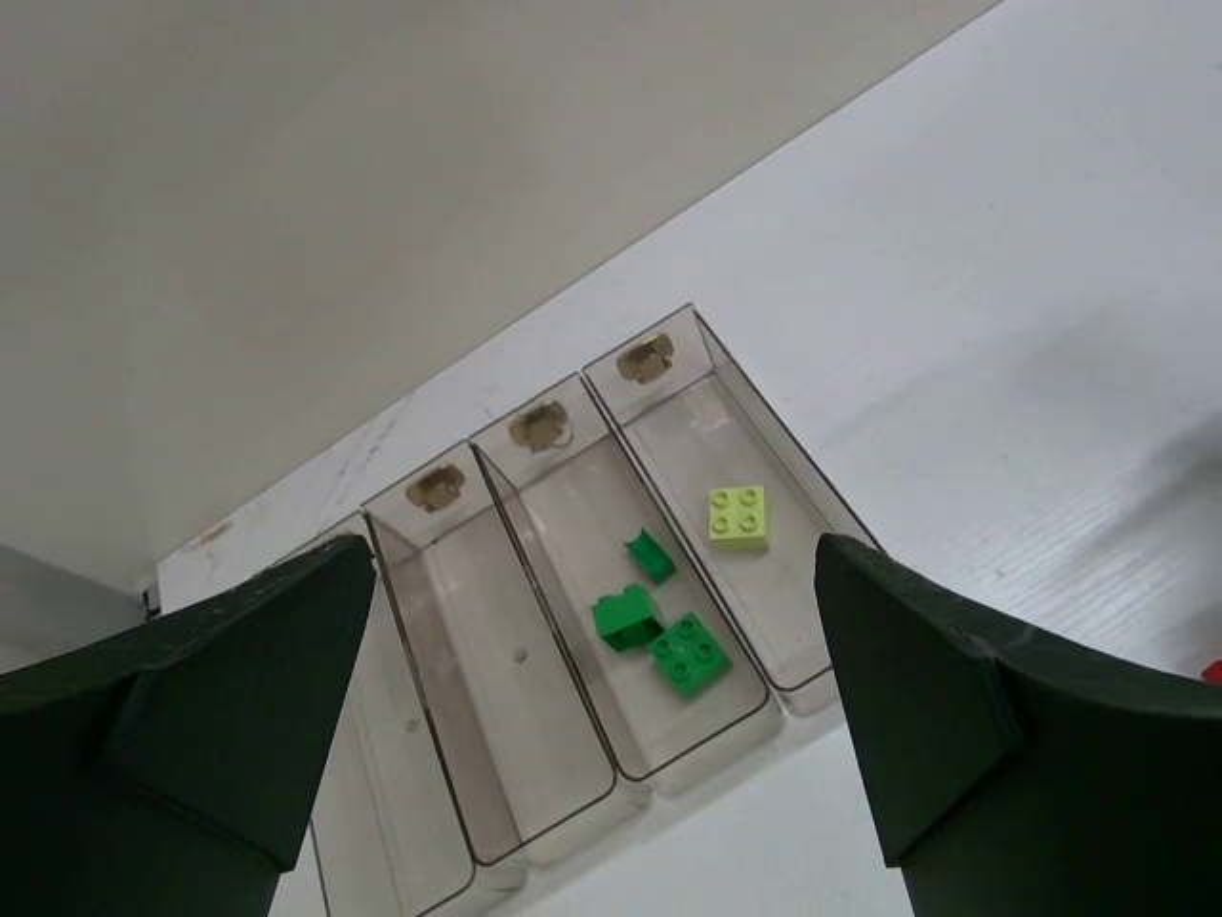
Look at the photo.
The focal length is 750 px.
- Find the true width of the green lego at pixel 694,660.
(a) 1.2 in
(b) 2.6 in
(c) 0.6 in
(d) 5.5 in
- (a)
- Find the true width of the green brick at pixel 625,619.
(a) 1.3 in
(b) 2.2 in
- (a)
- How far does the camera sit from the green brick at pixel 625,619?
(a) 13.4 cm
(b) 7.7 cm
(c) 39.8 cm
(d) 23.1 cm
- (c)
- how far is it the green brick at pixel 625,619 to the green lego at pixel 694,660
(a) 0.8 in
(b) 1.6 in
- (b)
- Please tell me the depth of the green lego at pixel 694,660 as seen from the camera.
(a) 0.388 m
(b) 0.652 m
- (a)
